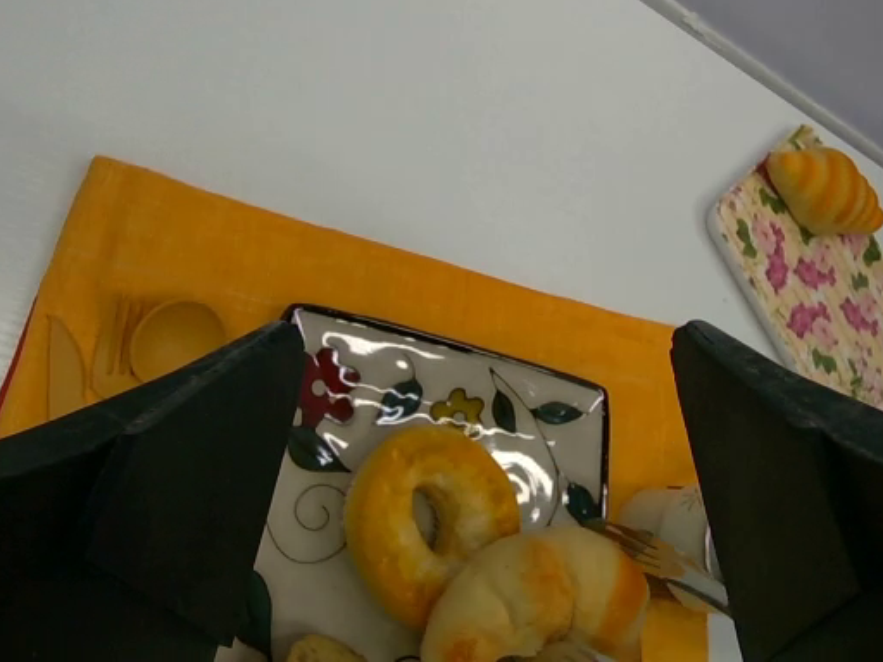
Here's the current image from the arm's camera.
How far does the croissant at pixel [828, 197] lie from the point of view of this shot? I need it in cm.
59.2cm or so.
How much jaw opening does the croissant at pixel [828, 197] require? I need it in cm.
The croissant at pixel [828, 197]: about 7.0cm.
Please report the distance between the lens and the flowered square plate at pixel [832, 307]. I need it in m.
I'd say 0.624m.
